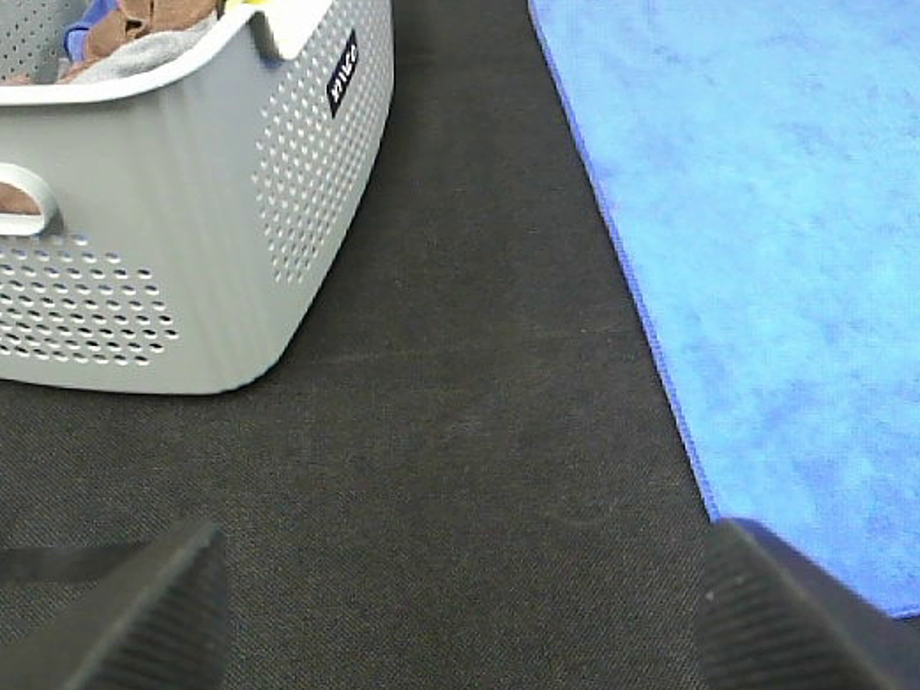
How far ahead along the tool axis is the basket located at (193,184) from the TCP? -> About 24.8 centimetres.
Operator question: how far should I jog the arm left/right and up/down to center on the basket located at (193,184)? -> The offset is 10.3 centimetres left and 1.2 centimetres up.
